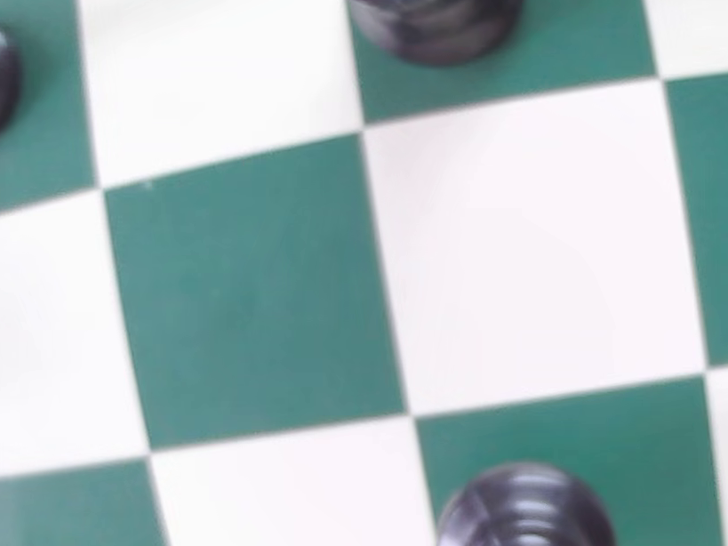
- Checking: how far is pixel x=72, y=238 from my camera right now (centimetres)? A rough figure will do.
- approx. 15 cm
- At what distance from the camera does pixel x=103, y=301 appear (centimetres)? A rough figure will do.
- approx. 15 cm
- the depth at pixel x=344, y=4 (centimetres)? A rough figure will do.
- approx. 14 cm
- Please tell me the depth of pixel x=472, y=272 as seen from the camera. [centimetres] A rough figure will do.
- approx. 14 cm
- What is the distance between pixel x=472, y=272 and pixel x=248, y=541, measured point to point (centimetres)? A rough figure will do.
- approx. 5 cm
- What's the camera depth reading for pixel x=248, y=541 (centimetres)? A rough figure will do.
- approx. 15 cm
